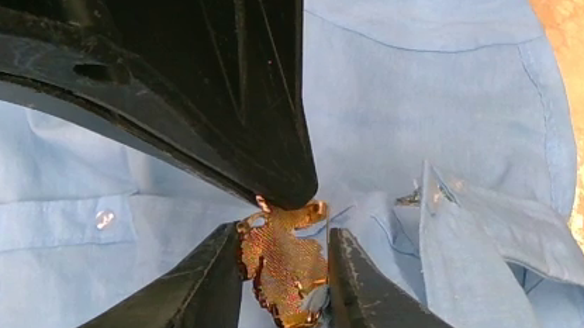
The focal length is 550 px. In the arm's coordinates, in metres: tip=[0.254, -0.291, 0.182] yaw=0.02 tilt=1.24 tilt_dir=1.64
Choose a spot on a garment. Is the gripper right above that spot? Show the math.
Garment: at (7, 221)
Spot straight below the gripper: (285, 238)
Error right in the image ≈ -0.206 m
Error up in the image ≈ 0.054 m
Image right, in the arm's axes = (cos(yaw), sin(yaw)) = (cos(0.02), sin(0.02)) = (1.000, 0.020)
Image up, in the arm's axes = (-sin(yaw), cos(yaw)) = (-0.020, 1.000)
Move = error right × image right + error up × image up = -0.206 × (1.000, 0.020) + 0.054 × (-0.020, 1.000) = (-0.207, 0.050) m
New position = tip + move = (0.254, -0.291) + (-0.207, 0.050) = (0.047, -0.241) m
Distance to move = √((-0.207)² + 0.050²) = 0.213 m
Lined up (within 0.02 m)? 0.213 ≥ 0.02, so no
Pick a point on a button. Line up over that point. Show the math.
Button: at (104, 217)
Spot straight below the gripper: (285, 238)
Error right in the image ≈ -0.144 m
Error up in the image ≈ 0.055 m
Image right, in the arm's axes = (cos(yaw), sin(yaw)) = (cos(0.02), sin(0.02)) = (1.000, 0.020)
Image up, in the arm's axes = (-sin(yaw), cos(yaw)) = (-0.020, 1.000)
Move = error right × image right + error up × image up = -0.144 × (1.000, 0.020) + 0.055 × (-0.020, 1.000) = (-0.145, 0.052) m
New position = tip + move = (0.254, -0.291) + (-0.145, 0.052) = (0.109, -0.239) m
Distance to move = √((-0.145)² + 0.052²) = 0.154 m
Lined up already (within 0.02 m)? 0.154 ≥ 0.02, so no
